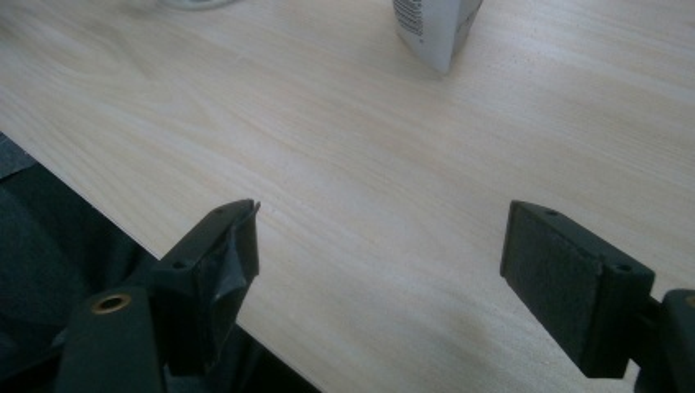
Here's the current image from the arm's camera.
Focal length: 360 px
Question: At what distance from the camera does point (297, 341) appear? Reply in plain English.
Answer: Point (297, 341) is at a depth of 12.7 cm.

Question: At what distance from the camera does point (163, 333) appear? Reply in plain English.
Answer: Point (163, 333) is at a depth of 6.5 cm.

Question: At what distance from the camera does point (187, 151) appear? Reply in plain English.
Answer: Point (187, 151) is at a depth of 17.6 cm.

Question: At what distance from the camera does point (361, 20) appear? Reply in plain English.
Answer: Point (361, 20) is at a depth of 21.4 cm.

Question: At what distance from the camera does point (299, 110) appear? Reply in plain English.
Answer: Point (299, 110) is at a depth of 18.2 cm.

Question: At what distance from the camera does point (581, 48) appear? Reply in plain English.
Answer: Point (581, 48) is at a depth of 18.9 cm.

